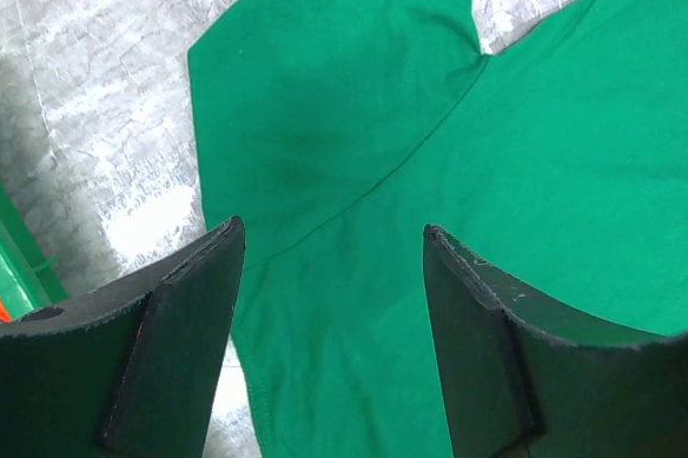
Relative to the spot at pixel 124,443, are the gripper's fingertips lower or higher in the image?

Higher.

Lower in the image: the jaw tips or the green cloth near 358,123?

The jaw tips.

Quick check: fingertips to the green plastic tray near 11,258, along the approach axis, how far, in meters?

Roughly 0.013m.

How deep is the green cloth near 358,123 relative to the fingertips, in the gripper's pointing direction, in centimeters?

Roughly 12.0cm.

